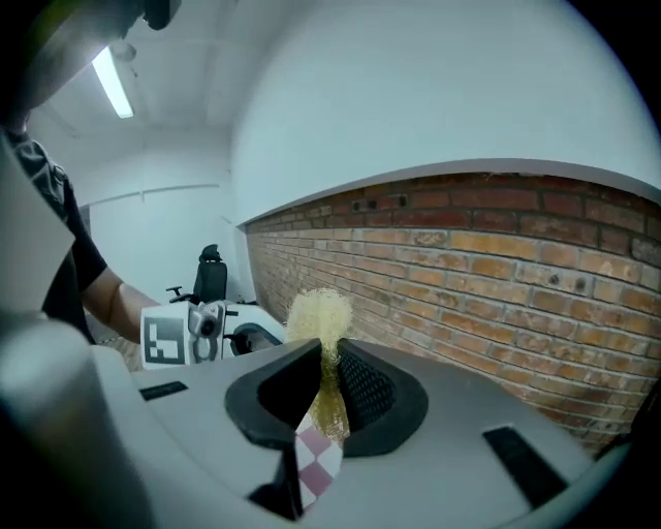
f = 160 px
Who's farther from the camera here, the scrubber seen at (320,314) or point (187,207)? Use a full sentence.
As for the scrubber seen at (320,314) and point (187,207), the farther away is point (187,207).
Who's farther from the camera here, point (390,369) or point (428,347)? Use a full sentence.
As for point (390,369) and point (428,347), the farther away is point (428,347).
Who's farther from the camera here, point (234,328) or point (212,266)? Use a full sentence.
As for point (234,328) and point (212,266), the farther away is point (212,266).
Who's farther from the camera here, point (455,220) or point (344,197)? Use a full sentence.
As for point (455,220) and point (344,197), the farther away is point (344,197).
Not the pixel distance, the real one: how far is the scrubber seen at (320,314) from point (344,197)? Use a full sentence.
The distance from the scrubber seen at (320,314) to point (344,197) is 63.1 centimetres.
